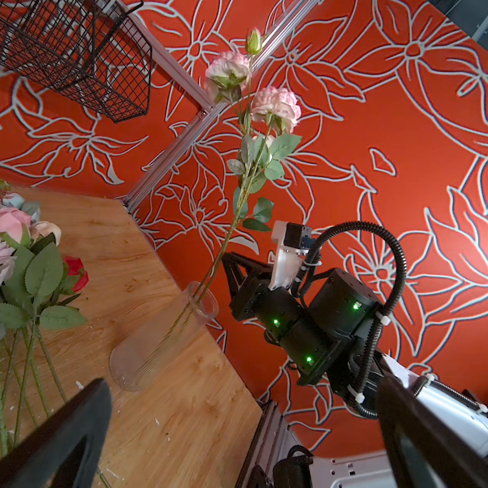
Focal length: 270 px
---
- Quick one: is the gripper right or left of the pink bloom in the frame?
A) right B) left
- A
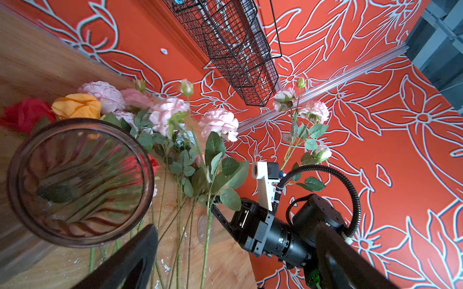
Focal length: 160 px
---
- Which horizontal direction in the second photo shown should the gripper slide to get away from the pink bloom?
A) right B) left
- A
